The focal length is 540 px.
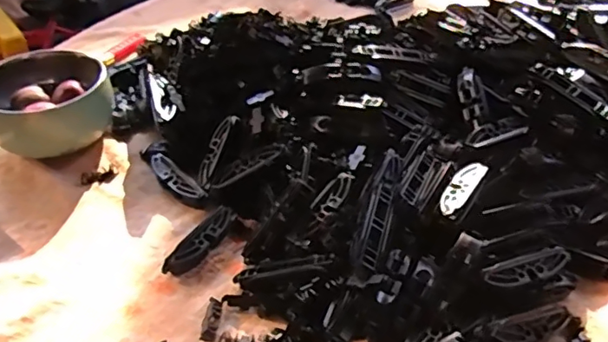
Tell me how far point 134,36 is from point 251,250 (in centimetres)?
42.2

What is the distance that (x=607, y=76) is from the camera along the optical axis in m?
0.514

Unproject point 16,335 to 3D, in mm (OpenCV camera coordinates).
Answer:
(-202, 115, 363)

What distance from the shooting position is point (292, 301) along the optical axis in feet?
1.281

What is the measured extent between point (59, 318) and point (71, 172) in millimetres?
169

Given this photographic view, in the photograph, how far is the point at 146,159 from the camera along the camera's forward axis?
0.517 metres

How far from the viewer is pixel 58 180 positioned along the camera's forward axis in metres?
0.491

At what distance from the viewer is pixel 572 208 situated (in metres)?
0.456

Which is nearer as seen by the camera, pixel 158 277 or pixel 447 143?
pixel 158 277

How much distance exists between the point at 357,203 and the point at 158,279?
0.166 meters

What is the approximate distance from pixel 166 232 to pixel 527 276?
11.12 inches

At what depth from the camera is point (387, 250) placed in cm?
38.8

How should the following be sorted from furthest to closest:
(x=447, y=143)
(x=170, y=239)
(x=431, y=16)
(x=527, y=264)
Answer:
1. (x=431, y=16)
2. (x=447, y=143)
3. (x=170, y=239)
4. (x=527, y=264)

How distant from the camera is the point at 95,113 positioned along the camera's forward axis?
50.8cm

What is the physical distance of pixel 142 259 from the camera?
1.393 feet

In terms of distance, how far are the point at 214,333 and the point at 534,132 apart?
330 mm

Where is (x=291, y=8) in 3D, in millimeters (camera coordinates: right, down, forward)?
(-20, -236, 805)

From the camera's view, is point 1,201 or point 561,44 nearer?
point 1,201

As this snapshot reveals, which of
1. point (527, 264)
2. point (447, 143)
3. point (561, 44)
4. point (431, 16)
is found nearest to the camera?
point (527, 264)

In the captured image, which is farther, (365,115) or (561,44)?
(561,44)

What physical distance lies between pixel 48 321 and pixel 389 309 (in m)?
0.243

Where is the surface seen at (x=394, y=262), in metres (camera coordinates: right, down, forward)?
(0.063, 0.066, 0.386)

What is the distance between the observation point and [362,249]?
0.375 meters
